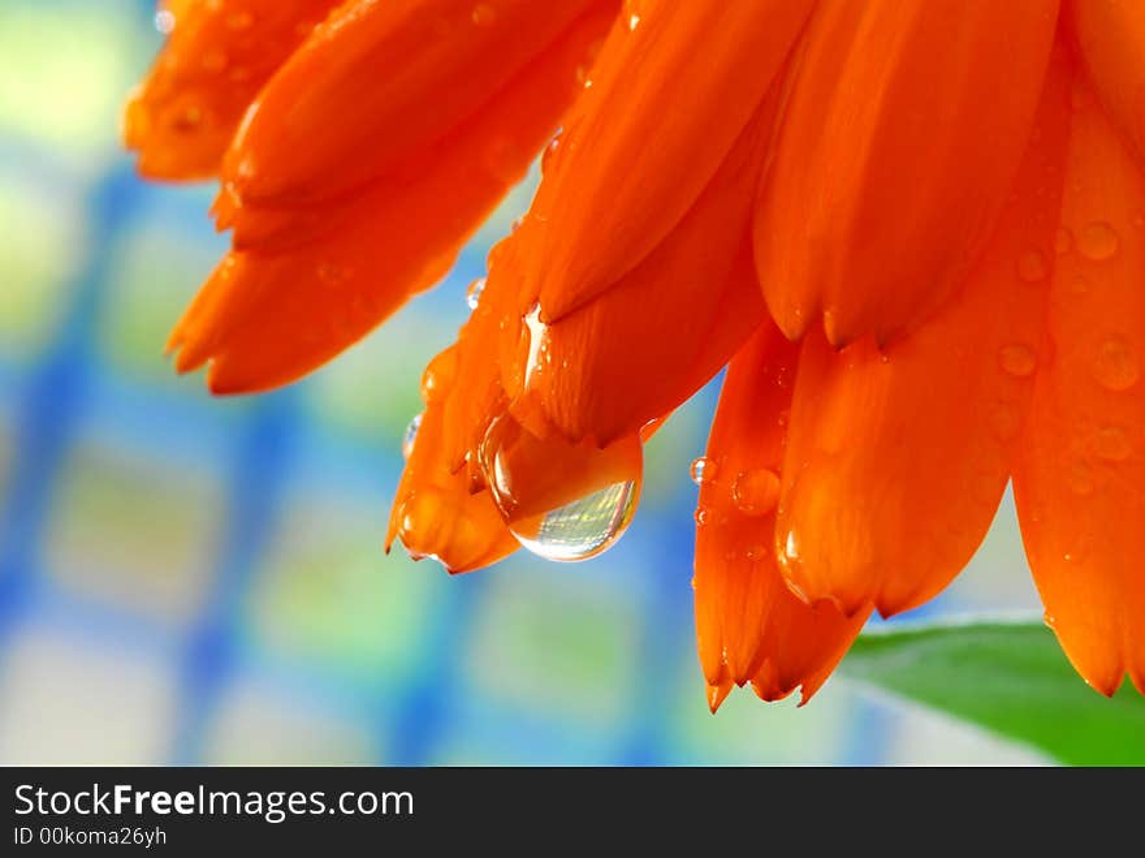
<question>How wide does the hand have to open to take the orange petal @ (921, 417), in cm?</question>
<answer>0.6cm</answer>
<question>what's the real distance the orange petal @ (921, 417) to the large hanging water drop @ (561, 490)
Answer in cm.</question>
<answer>1.1cm</answer>
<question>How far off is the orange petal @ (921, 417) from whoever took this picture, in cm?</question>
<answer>6.2cm</answer>
